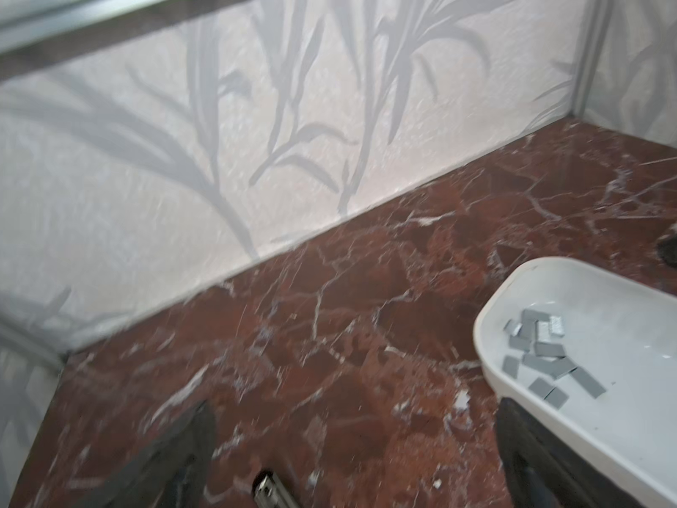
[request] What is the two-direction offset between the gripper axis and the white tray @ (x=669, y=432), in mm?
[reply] It's 282 millimetres right and 159 millimetres down.
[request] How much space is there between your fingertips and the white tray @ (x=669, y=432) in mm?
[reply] 337 millimetres away.
